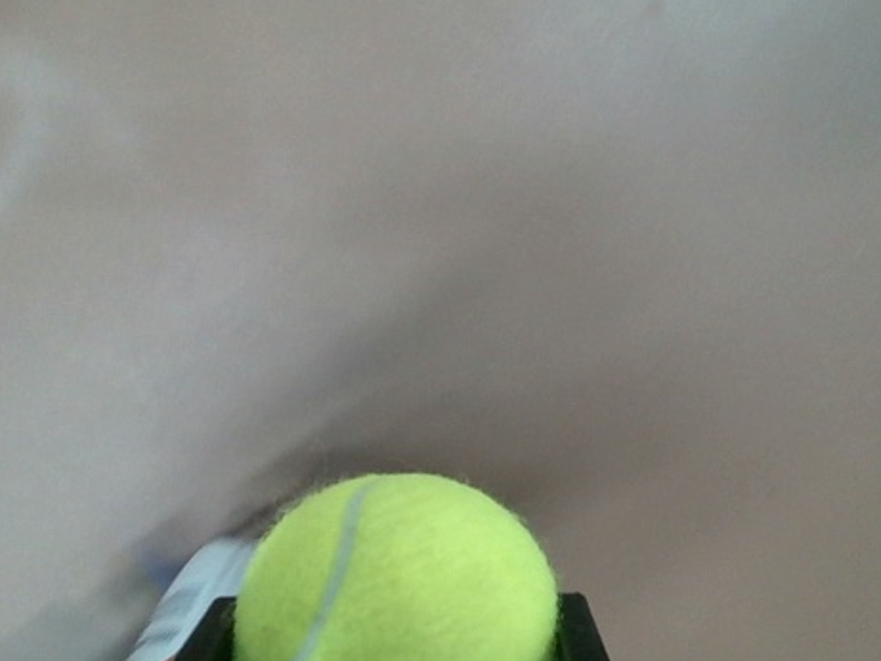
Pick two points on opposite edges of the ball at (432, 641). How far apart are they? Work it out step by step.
Actual span ~ 6.0 cm
Edge pixels: (234, 641), (555, 641)
Span in the image = 555 - 234 = 321 px
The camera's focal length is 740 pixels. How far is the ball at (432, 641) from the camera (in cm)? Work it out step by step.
Depth = focal length * actual span / span in the image = 740 * 6.0 / 321 = 13.8 cm
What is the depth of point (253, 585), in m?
0.140
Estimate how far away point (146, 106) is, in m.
0.432
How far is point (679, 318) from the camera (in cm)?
43.3
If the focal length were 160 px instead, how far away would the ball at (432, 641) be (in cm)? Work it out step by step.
Depth = focal length * actual span / span in the image = 160 * 6.0 / 321 = 3.0 cm
